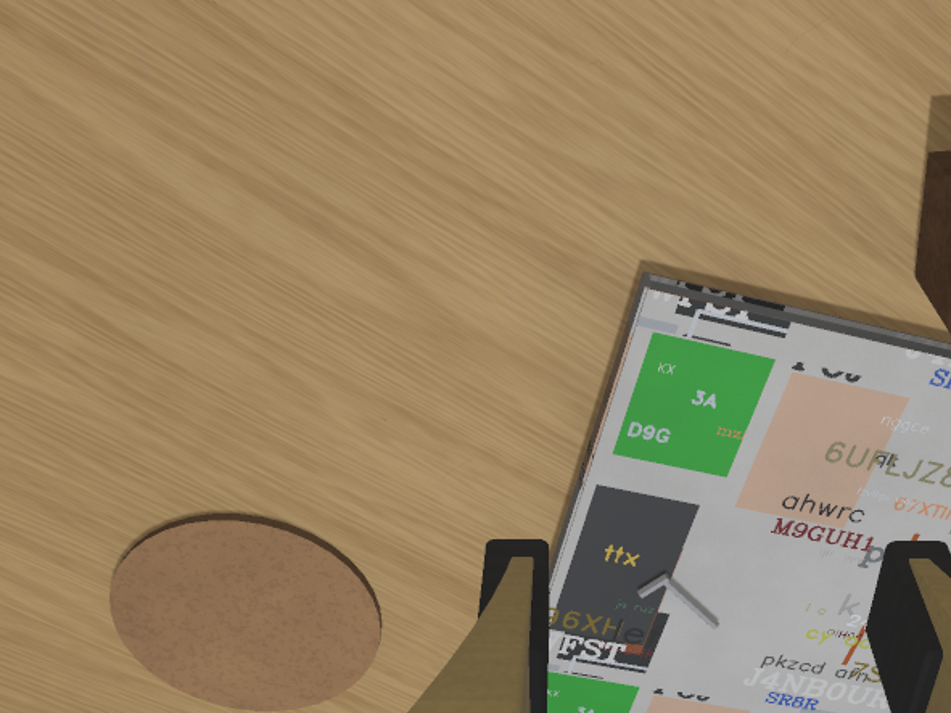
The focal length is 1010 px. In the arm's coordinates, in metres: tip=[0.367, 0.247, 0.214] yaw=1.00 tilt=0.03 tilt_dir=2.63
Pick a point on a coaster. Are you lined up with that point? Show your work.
Coaster: at (247, 612)
Going straight down, the gripper lands at: (635, 96)
Offset right in the picture: about -0.143 m
Offset up in the picture: about -0.203 m
Picture right, in the arm's axes = (cos(yaw), sin(yaw)) = (cos(1.00), sin(1.00)) = (0.540, 0.841)
Picture up, in the arm's axes = (-sin(yaw), cos(yaw)) = (-0.841, 0.540)
Move = offset right * picture right + offset up * picture up = -0.143 * (0.540, 0.841) + (-0.203) * (-0.841, 0.540) = (0.094, -0.230) m
New position = tip + move = (0.367, 0.247) + (0.094, -0.230) = (0.461, 0.017) m
Length of the move = sqrt(0.094^2 + (-0.230)^2) = 0.248 m
Lined up (within 0.02 m)? 0.248 >= 0.02, so no
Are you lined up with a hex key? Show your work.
Hex key: at (681, 596)
Going straight down, the gripper lands at: (635, 96)
Offset right in the picture: about 0.025 m
Offset up in the picture: about -0.183 m
Picture right, in the arm's axes = (cos(yaw), sin(yaw)) = (cos(1.00), sin(1.00)) = (0.540, 0.841)
Picture up, in the arm's axes = (-sin(yaw), cos(yaw)) = (-0.841, 0.540)
Move = offset right * picture right + offset up * picture up = 0.025 * (0.540, 0.841) + (-0.183) * (-0.841, 0.540) = (0.167, -0.078) m
New position = tip + move = (0.367, 0.247) + (0.167, -0.078) = (0.534, 0.169) m
Length of the move = sqrt(0.167^2 + (-0.078)^2) = 0.184 m
Lined up (within 0.02 m)? 0.184 >= 0.02, so no
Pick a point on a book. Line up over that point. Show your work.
Book: at (782, 527)
Going straight down, the gripper lands at: (635, 96)
Offset right in the picture: about 0.060 m
Offset up in the picture: about -0.151 m
Picture right, in the arm's axes = (cos(yaw), sin(yaw)) = (cos(1.00), sin(1.00)) = (0.540, 0.841)
Picture up, in the arm's axes = (-sin(yaw), cos(yaw)) = (-0.841, 0.540)
Move = offset right * picture right + offset up * picture up = 0.060 * (0.540, 0.841) + (-0.151) * (-0.841, 0.540) = (0.159, -0.031) m
New position = tip + move = (0.367, 0.247) + (0.159, -0.031) = (0.526, 0.216) m
Length of the move = sqrt(0.159^2 + (-0.031)^2) = 0.162 m
Lined up before the move (within 0.02 m)? 0.162 >= 0.02, so no
